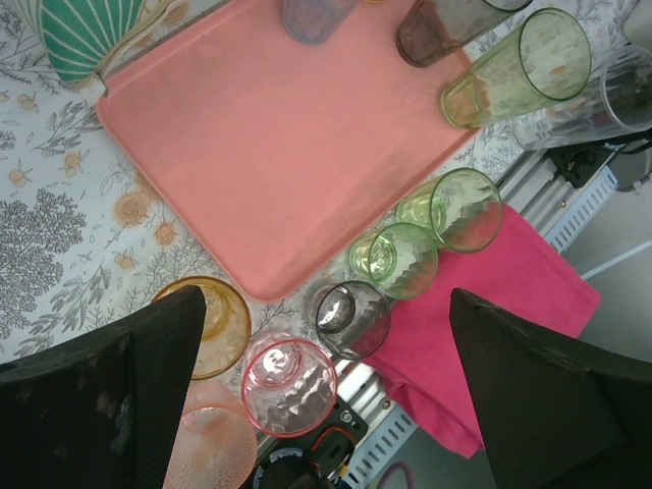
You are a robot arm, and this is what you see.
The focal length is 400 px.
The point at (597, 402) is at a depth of 6.7 centimeters.
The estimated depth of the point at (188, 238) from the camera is 39.9 centimeters.
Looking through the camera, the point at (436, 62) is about 47.5 centimeters away.
